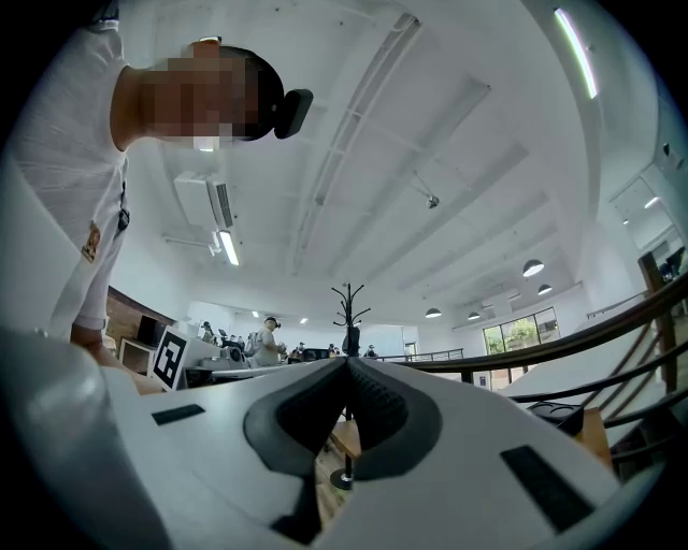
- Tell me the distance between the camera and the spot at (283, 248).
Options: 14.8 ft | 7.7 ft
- 14.8 ft
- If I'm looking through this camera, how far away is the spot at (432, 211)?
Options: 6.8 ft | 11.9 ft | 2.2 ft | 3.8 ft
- 11.9 ft
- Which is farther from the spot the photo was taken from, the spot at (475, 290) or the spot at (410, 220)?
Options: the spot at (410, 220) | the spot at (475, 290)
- the spot at (475, 290)
